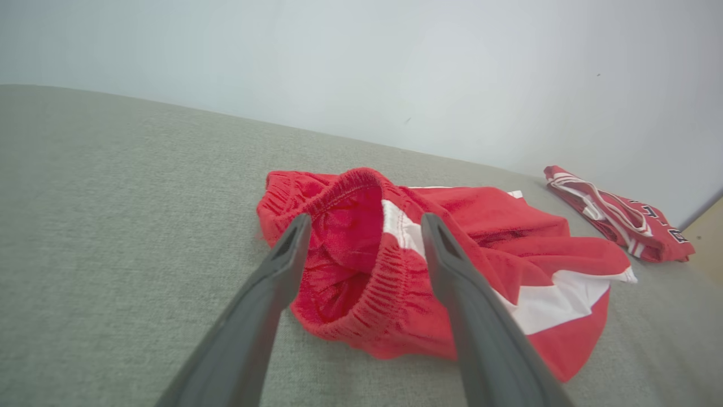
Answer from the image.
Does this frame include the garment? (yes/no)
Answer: yes
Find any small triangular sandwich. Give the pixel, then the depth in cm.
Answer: not in this picture
